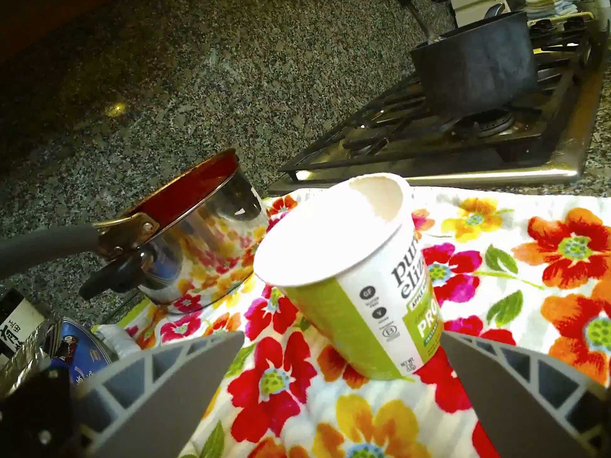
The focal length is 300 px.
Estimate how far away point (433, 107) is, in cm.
38.2
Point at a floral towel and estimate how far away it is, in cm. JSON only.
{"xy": [504, 288], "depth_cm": 18.4}
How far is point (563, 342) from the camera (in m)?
0.141
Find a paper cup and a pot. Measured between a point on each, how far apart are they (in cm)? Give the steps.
Paper cup: pixel (344, 262), depth ≈ 11.9 cm
Pot: pixel (476, 67), depth ≈ 29.8 cm
Difference in the image plane ≈ 24.6 cm
Depth difference = 29.8 − 11.9 = 17.9 cm
Straight-line distance = √(difference in the image plane² + depth difference²) = √(24.6² + 17.9²) = 30.4 cm
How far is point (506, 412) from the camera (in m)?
0.072
